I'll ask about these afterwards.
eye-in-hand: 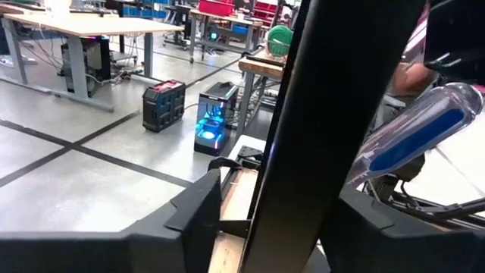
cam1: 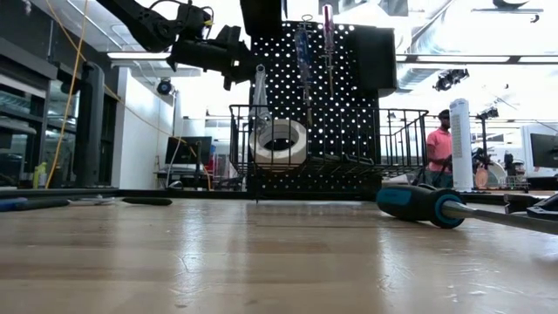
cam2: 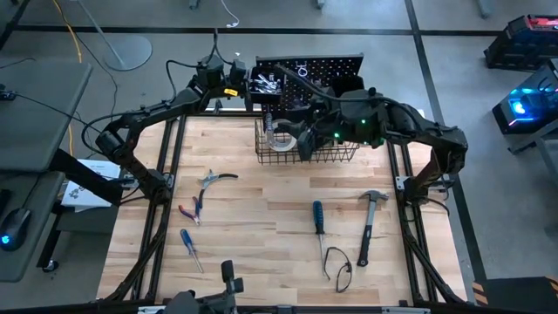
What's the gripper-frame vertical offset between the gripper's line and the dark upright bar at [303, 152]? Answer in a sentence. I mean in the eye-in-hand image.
The up/down move of the end effector in its own frame that lines it up with the dark upright bar at [303, 152] is 3.0cm up.

